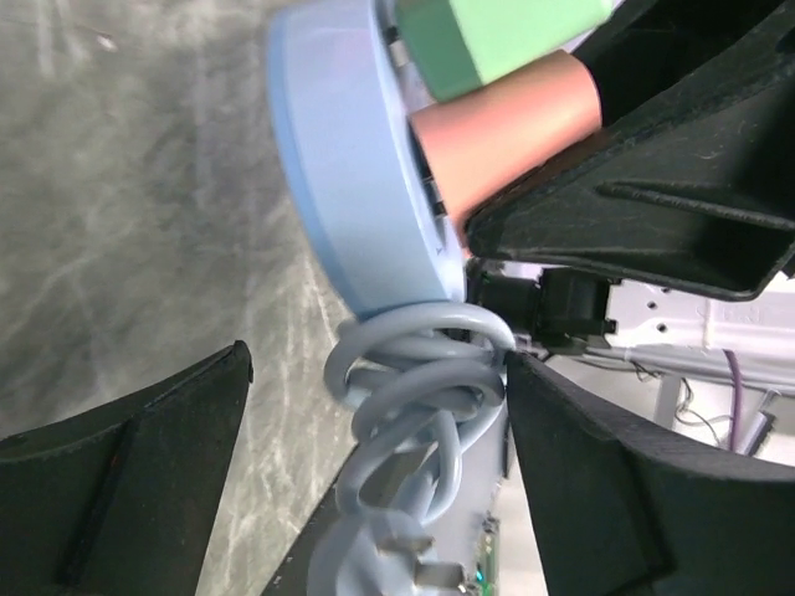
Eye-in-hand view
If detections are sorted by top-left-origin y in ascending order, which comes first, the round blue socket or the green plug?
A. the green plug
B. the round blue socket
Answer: A
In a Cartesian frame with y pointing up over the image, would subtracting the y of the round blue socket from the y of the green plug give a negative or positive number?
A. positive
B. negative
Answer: A
